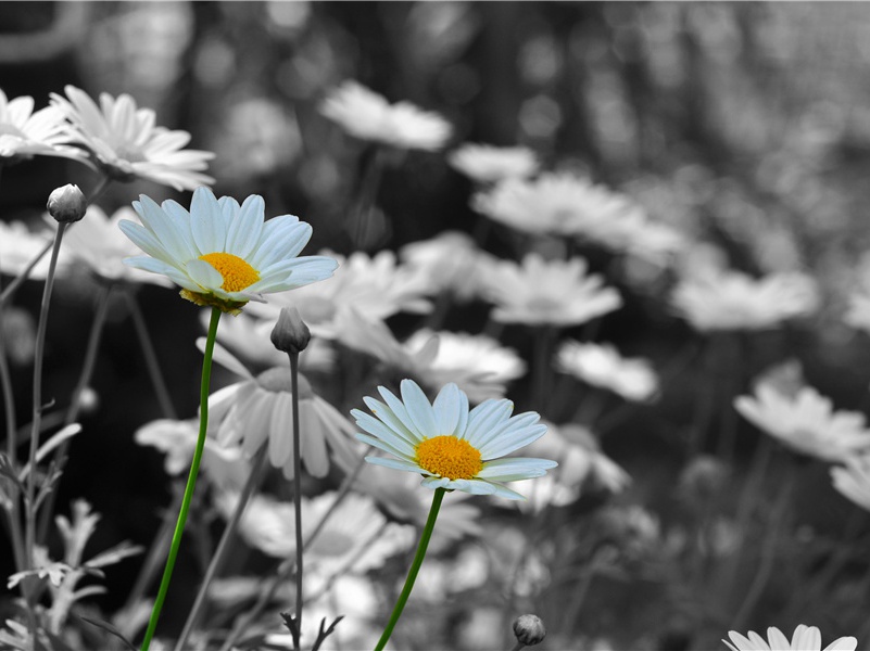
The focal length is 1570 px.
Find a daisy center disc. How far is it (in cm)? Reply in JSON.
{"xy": [450, 458], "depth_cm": 29.8}
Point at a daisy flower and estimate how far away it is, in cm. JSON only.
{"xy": [224, 249], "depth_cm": 30.9}
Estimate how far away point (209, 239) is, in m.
0.31
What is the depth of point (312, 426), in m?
0.36
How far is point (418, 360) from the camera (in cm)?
38.4
